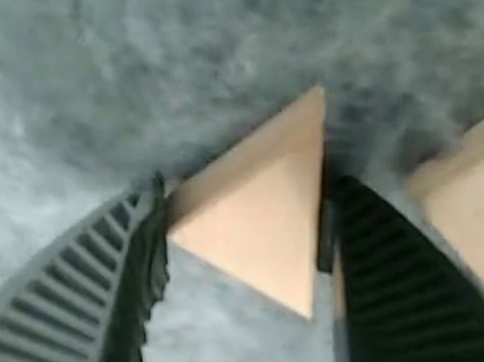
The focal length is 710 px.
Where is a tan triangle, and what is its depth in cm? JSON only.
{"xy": [264, 206], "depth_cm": 11.4}
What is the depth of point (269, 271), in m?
0.121
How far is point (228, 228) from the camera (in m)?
0.116
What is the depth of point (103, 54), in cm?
11.2
